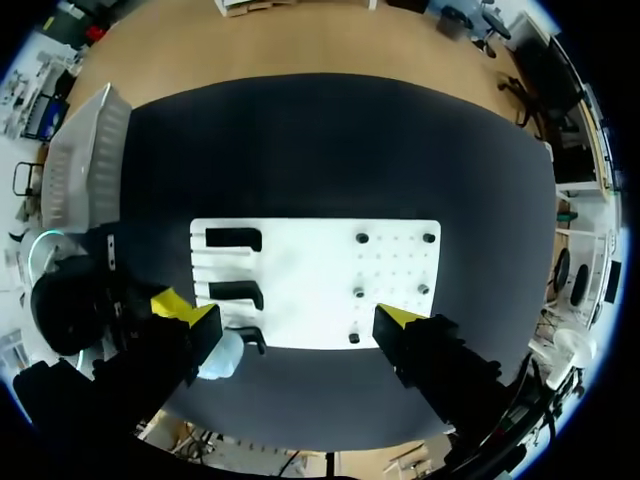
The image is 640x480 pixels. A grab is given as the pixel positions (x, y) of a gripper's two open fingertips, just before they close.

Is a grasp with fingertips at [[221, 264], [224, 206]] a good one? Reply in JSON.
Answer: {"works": true}

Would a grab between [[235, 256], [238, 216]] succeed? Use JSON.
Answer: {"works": true}

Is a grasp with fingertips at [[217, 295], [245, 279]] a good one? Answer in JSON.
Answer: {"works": false, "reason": "finger_hits_object"}

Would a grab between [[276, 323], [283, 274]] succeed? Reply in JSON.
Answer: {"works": false, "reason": "slips"}

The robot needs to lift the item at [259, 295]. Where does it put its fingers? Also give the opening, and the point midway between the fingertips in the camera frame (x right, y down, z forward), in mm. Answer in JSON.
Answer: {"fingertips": [[240, 271], [240, 305]], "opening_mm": 42, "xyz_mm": [-74, 62, 224]}

